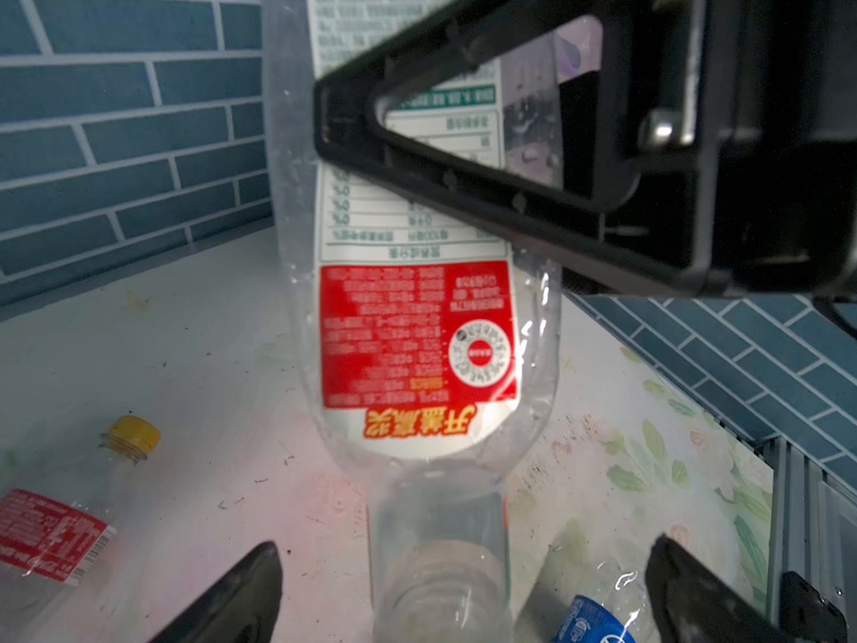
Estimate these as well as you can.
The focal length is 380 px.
* **EE-frame delta to the red-label bottle @ x=415, y=332:** 0.012 meters to the left; 0.046 meters up; 0.020 meters forward
